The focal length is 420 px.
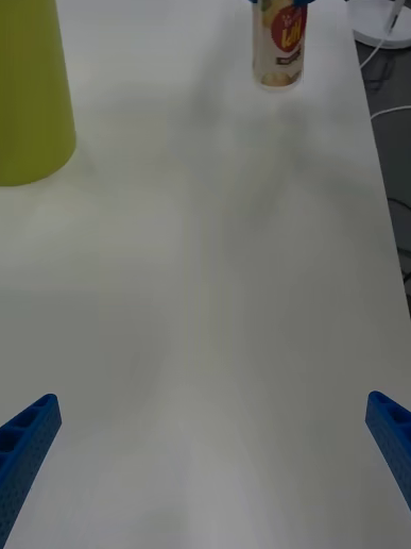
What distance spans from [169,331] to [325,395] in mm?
162

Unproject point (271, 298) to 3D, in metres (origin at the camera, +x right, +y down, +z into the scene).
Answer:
(0.070, 0.025, 0.440)

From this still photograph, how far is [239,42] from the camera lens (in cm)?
71.5

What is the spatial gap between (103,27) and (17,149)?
0.388 metres

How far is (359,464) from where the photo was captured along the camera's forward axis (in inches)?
13.79

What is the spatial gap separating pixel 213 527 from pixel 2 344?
259 millimetres

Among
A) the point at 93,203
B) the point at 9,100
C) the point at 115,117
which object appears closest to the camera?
the point at 9,100

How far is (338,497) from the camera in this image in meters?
0.338

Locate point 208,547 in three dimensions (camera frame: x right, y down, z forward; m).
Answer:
(0.002, 0.214, 0.320)

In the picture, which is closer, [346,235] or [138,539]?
[138,539]

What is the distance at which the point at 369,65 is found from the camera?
2.263 m

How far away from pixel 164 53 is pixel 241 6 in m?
0.204

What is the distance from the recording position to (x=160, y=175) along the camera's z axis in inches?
21.20

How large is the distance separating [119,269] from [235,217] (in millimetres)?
149

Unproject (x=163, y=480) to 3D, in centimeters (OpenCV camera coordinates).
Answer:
(-3.6, 17.3, 34.5)

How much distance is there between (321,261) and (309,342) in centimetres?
10.1

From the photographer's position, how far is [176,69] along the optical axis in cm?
67.1

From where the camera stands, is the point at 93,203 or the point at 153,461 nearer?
the point at 153,461

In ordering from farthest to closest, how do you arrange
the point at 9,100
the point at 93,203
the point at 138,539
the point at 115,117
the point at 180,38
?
1. the point at 180,38
2. the point at 115,117
3. the point at 93,203
4. the point at 9,100
5. the point at 138,539

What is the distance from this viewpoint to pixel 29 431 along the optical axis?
14.6cm

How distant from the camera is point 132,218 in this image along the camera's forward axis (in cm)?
49.9

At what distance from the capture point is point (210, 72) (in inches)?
26.22
